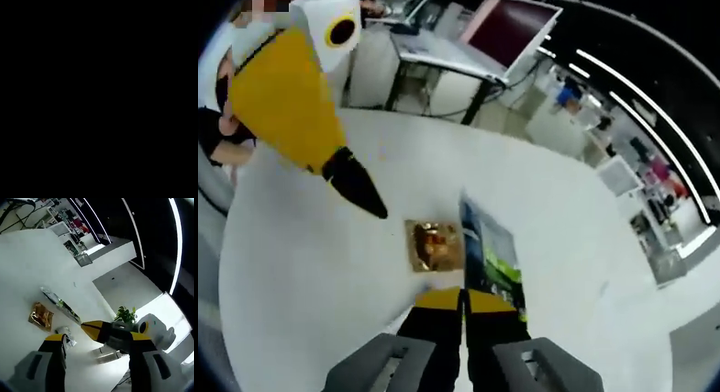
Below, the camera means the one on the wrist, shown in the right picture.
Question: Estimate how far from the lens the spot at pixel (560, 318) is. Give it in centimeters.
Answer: Roughly 20.9 centimeters from the viewpoint.

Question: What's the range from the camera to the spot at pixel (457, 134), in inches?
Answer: The depth is 15.6 inches.

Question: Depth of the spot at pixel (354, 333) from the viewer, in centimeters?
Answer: It's 11.8 centimeters away.

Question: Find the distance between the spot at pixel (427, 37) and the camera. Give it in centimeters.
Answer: 47.4 centimeters from the camera.

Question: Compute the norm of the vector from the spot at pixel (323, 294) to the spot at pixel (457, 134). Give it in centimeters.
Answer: Roughly 36.5 centimeters in a straight line.

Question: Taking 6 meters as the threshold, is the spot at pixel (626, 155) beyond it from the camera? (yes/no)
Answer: no

